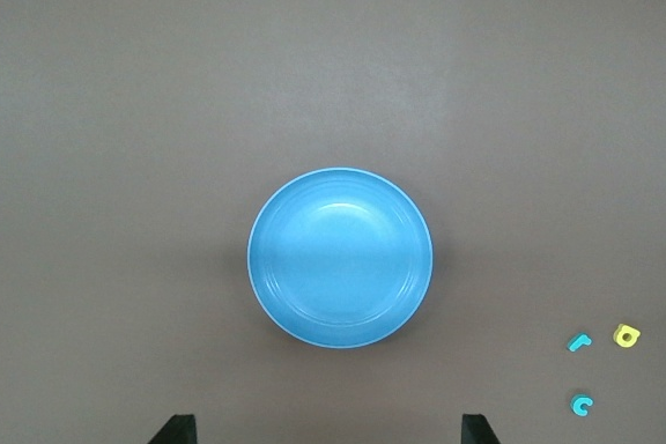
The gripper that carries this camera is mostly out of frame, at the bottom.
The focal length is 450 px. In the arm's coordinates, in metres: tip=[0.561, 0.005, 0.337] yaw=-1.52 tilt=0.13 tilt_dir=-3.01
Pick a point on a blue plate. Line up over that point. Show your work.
Blue plate: at (340, 246)
Spot straight below the gripper: (345, 244)
Offset right in the picture ≈ -0.006 m
Offset up in the picture ≈ -0.003 m
Picture right, in the arm's axes = (cos(yaw), sin(yaw)) = (cos(-1.52), sin(-1.52)) = (0.051, -0.999)
Picture up, in the arm's axes = (-sin(yaw), cos(yaw)) = (0.999, 0.051)
Move = offset right · picture right + offset up · picture up = -0.006 · (0.051, -0.999) + (-0.003) · (0.999, 0.051) = (-0.003, 0.006) m
Goal = tip + move = (0.561, 0.005) + (-0.003, 0.006) = (0.558, 0.011) m
Distance to move = √((-0.003)² + 0.006²) = 0.007 m
Already lined up (within 0.02 m)? 0.007 < 0.02, so yes
